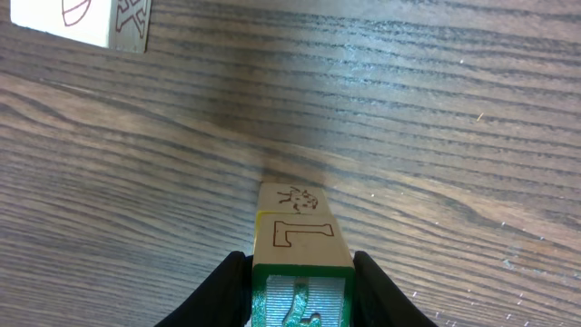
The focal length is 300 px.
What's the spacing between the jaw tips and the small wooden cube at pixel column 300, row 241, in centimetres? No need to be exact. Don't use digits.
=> one centimetre
